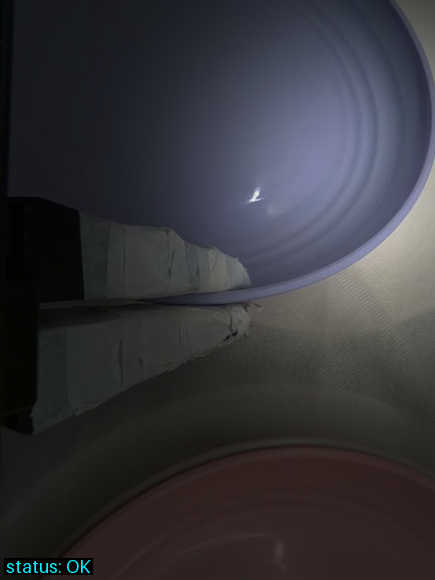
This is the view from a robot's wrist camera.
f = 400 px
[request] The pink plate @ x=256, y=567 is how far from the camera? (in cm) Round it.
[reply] 14 cm
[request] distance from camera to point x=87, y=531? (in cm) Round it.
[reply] 12 cm
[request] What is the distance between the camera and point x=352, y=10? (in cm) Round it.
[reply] 17 cm
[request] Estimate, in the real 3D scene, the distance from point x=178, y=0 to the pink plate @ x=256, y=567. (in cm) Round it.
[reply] 23 cm
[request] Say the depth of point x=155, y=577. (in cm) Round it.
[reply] 13 cm
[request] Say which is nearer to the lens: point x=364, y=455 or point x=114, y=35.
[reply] point x=364, y=455
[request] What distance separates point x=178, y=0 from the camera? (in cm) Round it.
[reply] 17 cm
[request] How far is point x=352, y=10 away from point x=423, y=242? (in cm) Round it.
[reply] 11 cm
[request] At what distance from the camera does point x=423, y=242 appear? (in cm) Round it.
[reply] 18 cm
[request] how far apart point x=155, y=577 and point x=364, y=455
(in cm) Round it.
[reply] 8 cm
